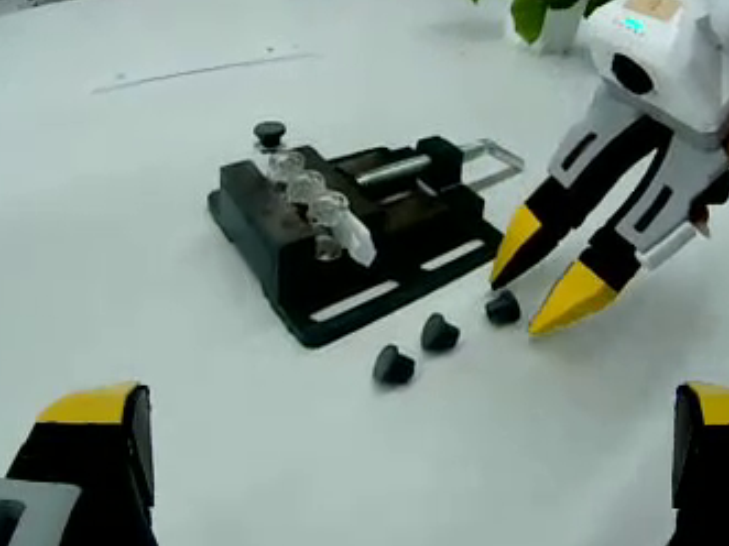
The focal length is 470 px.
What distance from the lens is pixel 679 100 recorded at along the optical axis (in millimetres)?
150

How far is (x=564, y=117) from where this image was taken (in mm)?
478

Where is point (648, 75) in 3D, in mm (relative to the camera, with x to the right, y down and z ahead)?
(117, -77, 153)

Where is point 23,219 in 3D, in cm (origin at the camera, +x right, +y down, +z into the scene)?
(-23.9, -2.5, 26.0)

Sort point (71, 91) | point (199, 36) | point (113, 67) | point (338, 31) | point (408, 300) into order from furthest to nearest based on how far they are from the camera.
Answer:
1. point (338, 31)
2. point (199, 36)
3. point (113, 67)
4. point (71, 91)
5. point (408, 300)

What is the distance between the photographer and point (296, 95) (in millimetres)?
441

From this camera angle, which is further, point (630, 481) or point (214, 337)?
point (214, 337)

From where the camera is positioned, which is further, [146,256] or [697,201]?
[146,256]

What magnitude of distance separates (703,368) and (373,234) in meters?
0.21

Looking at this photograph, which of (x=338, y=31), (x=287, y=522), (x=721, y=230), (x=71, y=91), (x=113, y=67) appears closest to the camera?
(x=287, y=522)

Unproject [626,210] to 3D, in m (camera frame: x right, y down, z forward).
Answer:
(0.125, -0.026, 0.197)

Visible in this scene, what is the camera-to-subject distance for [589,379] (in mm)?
218

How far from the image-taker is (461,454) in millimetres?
187

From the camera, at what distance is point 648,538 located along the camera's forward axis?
0.497ft

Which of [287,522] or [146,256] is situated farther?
[146,256]

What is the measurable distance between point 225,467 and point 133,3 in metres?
0.92

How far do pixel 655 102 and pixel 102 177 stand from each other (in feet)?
1.16

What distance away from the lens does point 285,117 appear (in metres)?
0.40

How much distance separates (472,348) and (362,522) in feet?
0.35

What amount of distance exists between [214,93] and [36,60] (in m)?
0.33

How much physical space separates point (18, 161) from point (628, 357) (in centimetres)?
46.5

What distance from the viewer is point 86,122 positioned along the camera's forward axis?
14.36 inches

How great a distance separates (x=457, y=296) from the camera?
25.7cm
